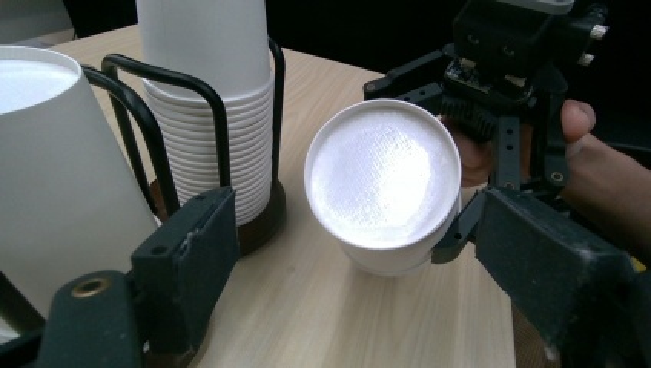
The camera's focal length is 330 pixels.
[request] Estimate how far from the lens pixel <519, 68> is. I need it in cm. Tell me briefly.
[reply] Pixel <519, 68> lies at roughly 16.8 cm from the camera.
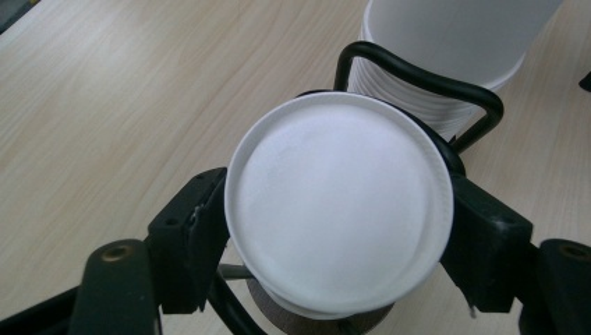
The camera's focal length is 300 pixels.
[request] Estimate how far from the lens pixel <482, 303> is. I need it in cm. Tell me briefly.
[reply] Pixel <482, 303> lies at roughly 6.9 cm from the camera.
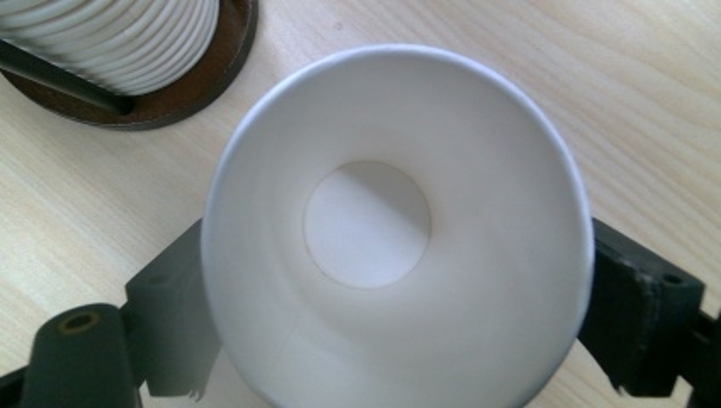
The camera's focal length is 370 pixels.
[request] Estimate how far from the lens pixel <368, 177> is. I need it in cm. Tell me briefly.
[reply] Pixel <368, 177> lies at roughly 15.8 cm from the camera.
